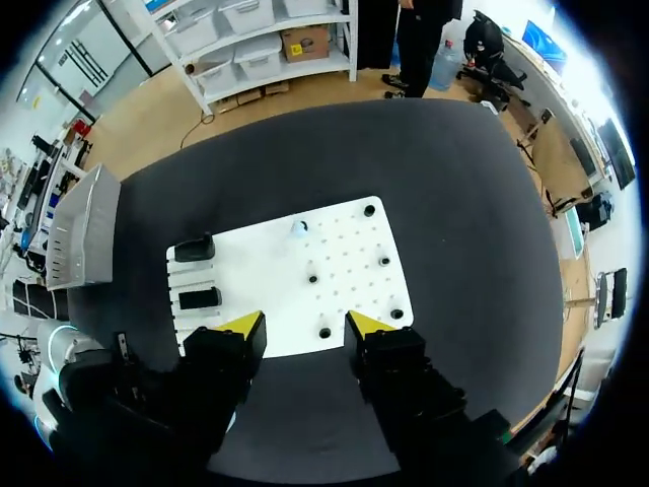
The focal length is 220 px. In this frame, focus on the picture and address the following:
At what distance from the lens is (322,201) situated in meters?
0.26

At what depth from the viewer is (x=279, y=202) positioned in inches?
10.39

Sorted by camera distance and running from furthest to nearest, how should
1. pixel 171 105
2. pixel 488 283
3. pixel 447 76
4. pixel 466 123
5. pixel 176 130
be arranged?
pixel 171 105 → pixel 176 130 → pixel 447 76 → pixel 466 123 → pixel 488 283

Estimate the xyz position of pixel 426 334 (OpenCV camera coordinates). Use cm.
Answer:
(13.3, 11.4, 20.5)

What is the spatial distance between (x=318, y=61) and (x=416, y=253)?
5.209ft

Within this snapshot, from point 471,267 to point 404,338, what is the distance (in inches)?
8.45

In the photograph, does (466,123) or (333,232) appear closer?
(333,232)

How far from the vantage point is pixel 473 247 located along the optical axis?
222 mm

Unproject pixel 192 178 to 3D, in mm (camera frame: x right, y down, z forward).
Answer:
(-189, -93, 293)

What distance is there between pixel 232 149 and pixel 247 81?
1.31 m

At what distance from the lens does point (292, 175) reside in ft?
0.89

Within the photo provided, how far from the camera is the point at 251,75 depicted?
109.9cm

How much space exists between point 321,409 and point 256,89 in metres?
1.73

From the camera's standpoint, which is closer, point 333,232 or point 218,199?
point 333,232

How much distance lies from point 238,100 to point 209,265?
1.51 meters

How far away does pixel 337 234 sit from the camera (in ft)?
0.78

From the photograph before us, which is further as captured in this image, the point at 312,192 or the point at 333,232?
the point at 312,192

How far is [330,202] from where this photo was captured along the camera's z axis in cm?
25.6

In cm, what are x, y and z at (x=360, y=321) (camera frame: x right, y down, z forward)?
(2.3, 4.1, 9.6)

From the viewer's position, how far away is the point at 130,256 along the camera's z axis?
27.1 cm

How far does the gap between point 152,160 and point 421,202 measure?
6.061 ft

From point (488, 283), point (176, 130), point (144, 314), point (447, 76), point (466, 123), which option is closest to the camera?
point (488, 283)

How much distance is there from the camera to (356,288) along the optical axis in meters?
0.22
